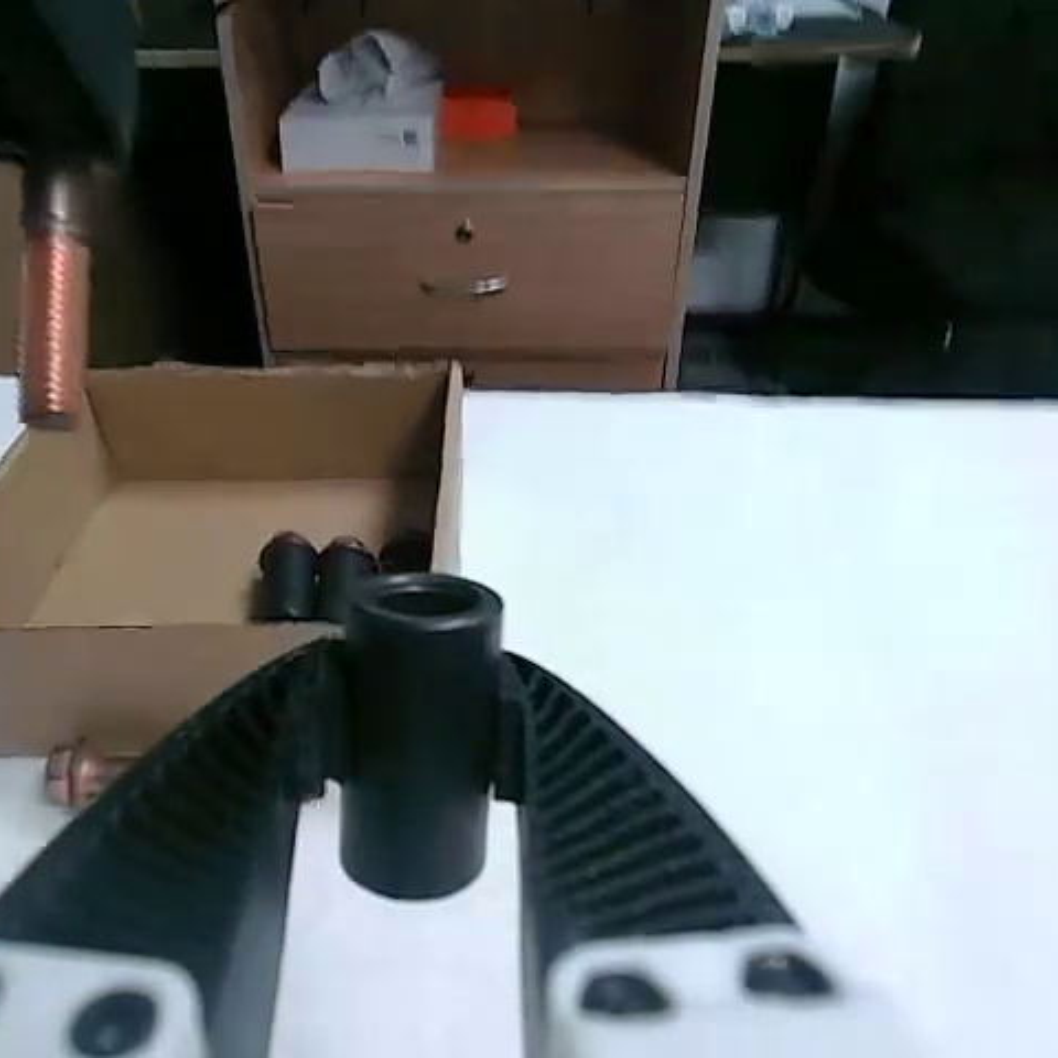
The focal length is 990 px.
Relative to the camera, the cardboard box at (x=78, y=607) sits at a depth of 0.33 metres.
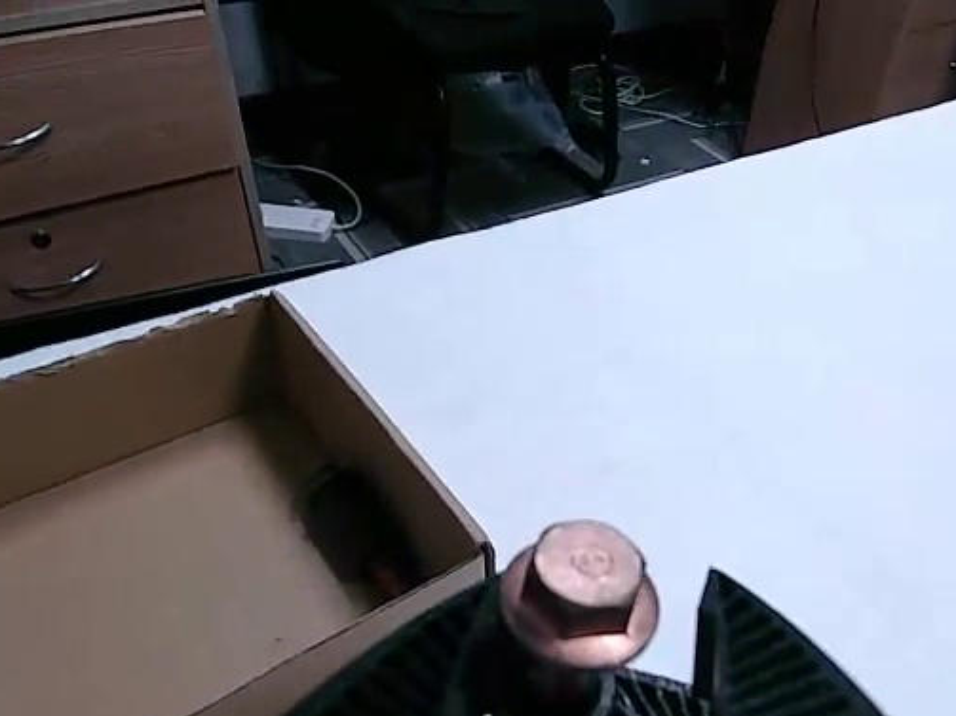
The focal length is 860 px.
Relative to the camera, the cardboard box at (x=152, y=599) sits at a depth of 0.28 metres.
